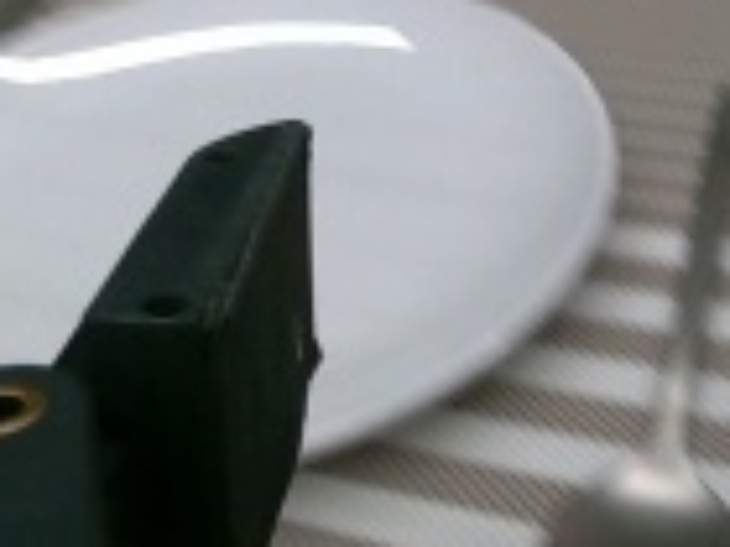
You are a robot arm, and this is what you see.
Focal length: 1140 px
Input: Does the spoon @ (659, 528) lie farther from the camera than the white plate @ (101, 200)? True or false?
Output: False
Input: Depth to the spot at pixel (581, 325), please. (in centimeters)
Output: The camera is 25.5 cm from the spot at pixel (581, 325).
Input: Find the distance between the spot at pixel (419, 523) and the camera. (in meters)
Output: About 0.223 m from the camera.
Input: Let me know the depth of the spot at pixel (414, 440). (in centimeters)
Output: Looks like 23.8 cm.
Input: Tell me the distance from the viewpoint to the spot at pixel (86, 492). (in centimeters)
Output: Roughly 6.4 cm.
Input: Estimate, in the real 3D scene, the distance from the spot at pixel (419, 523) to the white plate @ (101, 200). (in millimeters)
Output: Roughly 134 mm.
